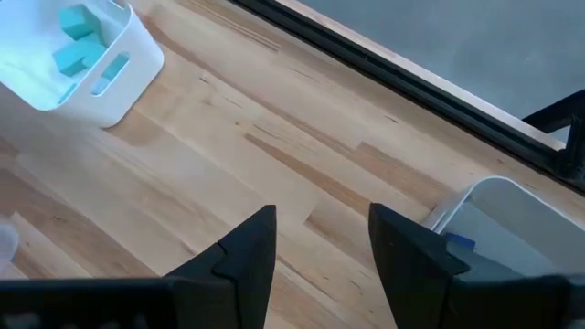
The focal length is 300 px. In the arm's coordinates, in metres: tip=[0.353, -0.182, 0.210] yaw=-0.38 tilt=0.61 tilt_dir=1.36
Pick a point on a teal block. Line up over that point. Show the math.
Teal block: at (79, 23)
Spot straight below the gripper: (331, 230)
Gap right in the picture ≈ -0.303 m
Gap up in the picture ≈ 0.249 m
Picture right, in the arm's axes = (cos(yaw), sin(yaw)) = (cos(-0.38), sin(-0.38)) = (0.929, -0.371)
Picture up, in the arm's axes = (-sin(yaw), cos(yaw)) = (0.371, 0.929)
Move = gap right * picture right + gap up * picture up = -0.303 * (0.929, -0.371) + 0.249 * (0.371, 0.929) = (-0.189, 0.344) m
New position = tip + move = (0.353, -0.182) + (-0.189, 0.344) = (0.164, 0.162) m
Length of the move = sqrt((-0.189)^2 + 0.344^2) = 0.393 m
Lined up already (within 0.02 m)? 0.393 >= 0.02, so no
